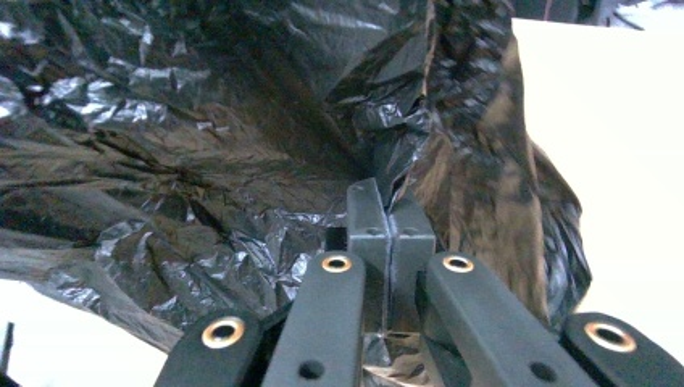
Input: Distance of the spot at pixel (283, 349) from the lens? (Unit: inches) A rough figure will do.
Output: 2 in
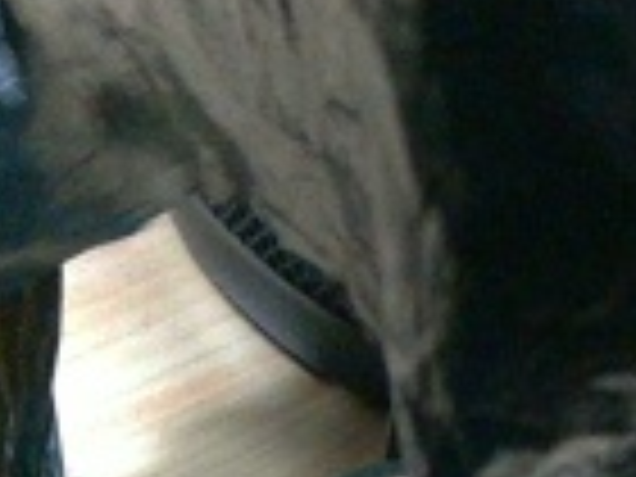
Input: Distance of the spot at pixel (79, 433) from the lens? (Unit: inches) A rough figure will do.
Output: 6 in
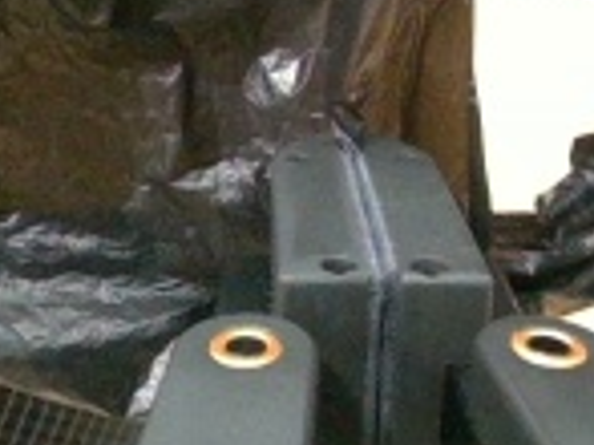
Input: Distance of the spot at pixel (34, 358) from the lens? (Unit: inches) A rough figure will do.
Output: 5 in
